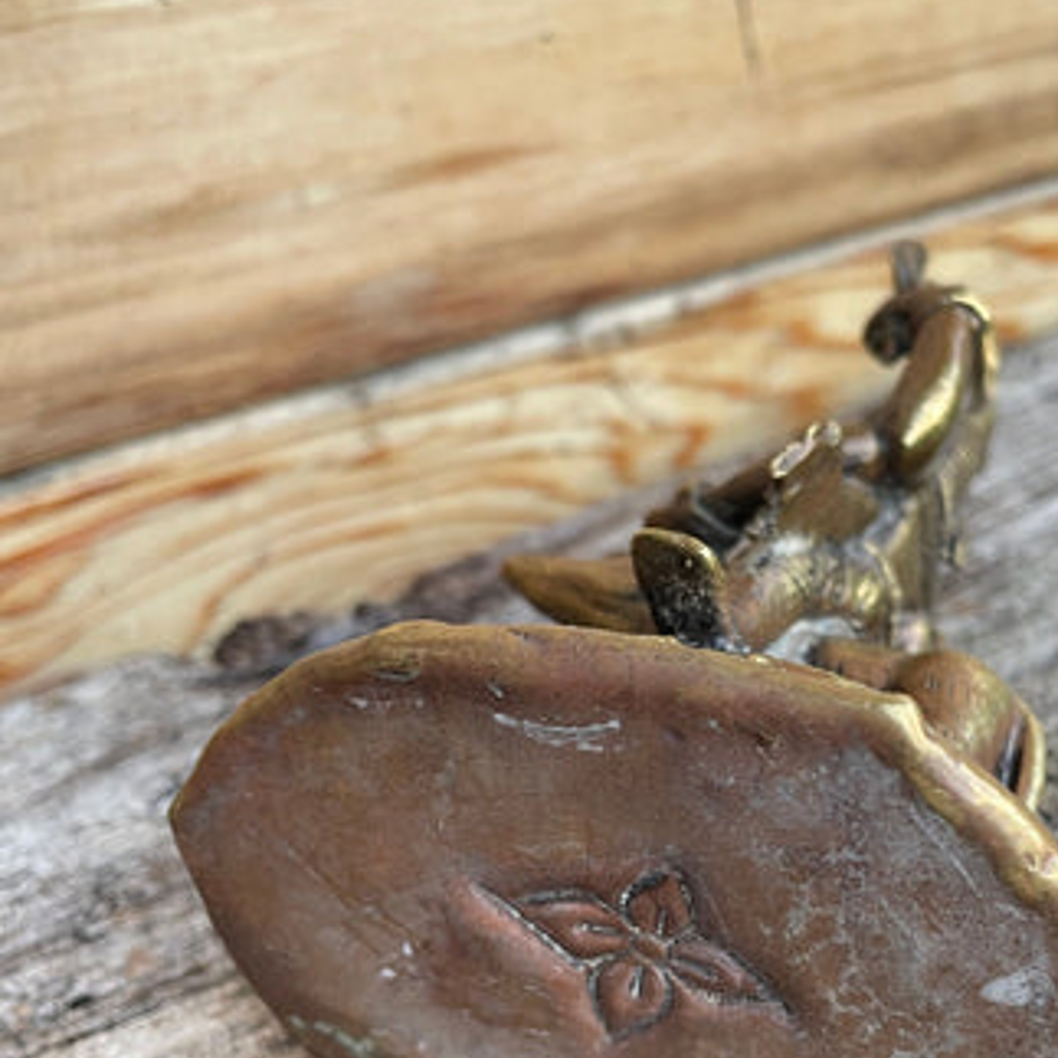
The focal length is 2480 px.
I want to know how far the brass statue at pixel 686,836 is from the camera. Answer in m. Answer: approximately 0.150 meters
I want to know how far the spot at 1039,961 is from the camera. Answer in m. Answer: approximately 0.147 meters
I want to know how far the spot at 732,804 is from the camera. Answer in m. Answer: approximately 0.147 meters
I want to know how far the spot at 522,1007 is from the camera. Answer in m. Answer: approximately 0.162 meters
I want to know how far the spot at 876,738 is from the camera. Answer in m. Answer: approximately 0.142 meters
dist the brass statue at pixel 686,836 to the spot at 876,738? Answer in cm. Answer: approximately 1.5 centimeters
